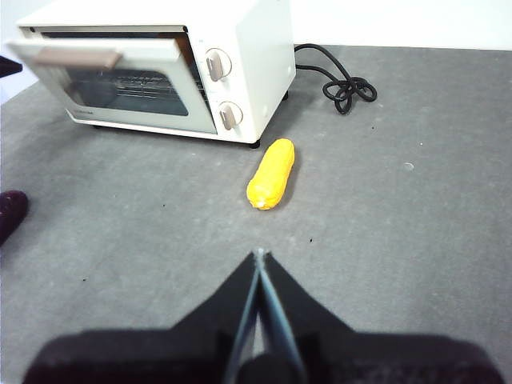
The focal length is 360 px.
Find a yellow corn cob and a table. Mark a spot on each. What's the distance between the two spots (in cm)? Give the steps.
Yellow corn cob: pixel (272, 173), depth ~ 46.6 cm
Table: pixel (416, 241), depth ~ 40.6 cm
Difference in the image plane ~ 17.8 cm
Depth difference = 46.6 - 40.6 = 6.0 cm
Distance = sqrt(difference in the image plane**2 + depth difference**2) = sqrt(17.8**2 + 6.0**2) = 18.8 cm
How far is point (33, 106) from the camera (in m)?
0.774
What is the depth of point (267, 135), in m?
0.586
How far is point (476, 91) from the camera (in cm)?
58.5
